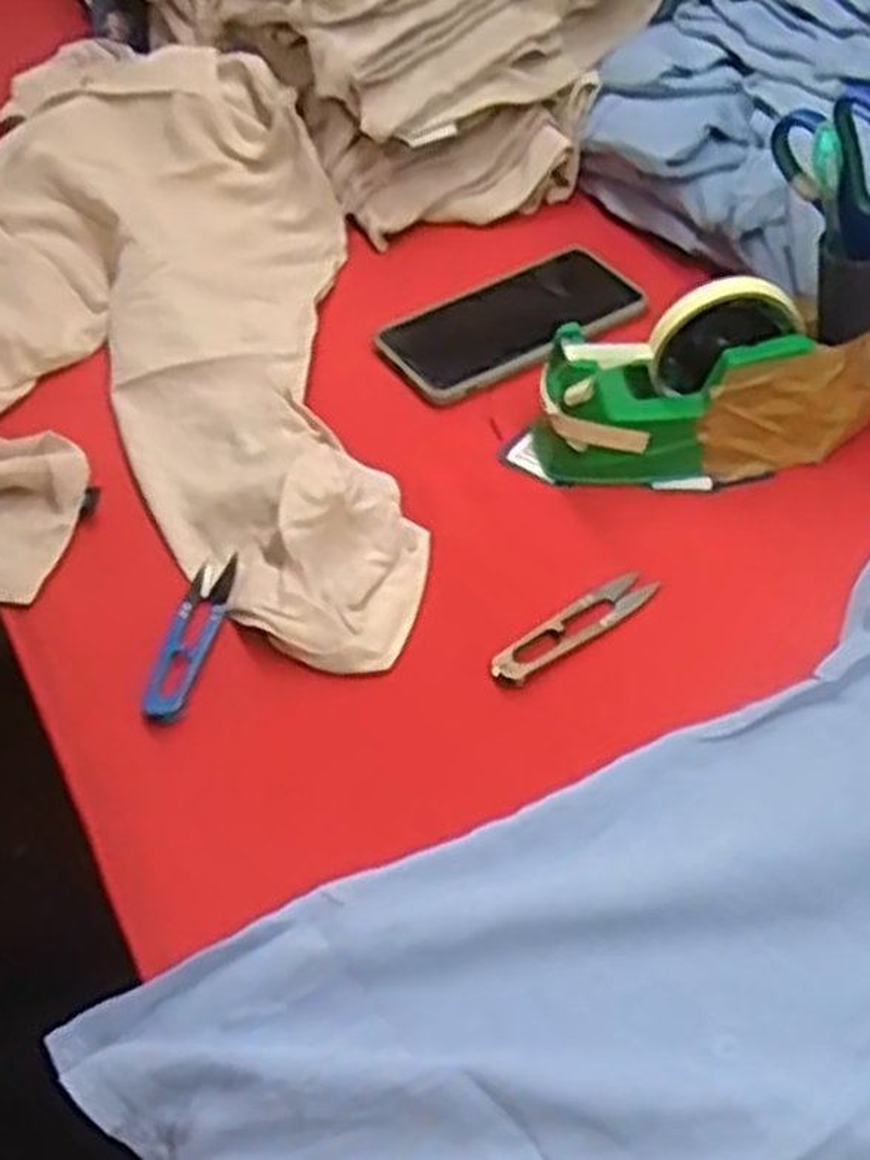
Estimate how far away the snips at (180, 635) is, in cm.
58.6
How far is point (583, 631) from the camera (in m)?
0.59
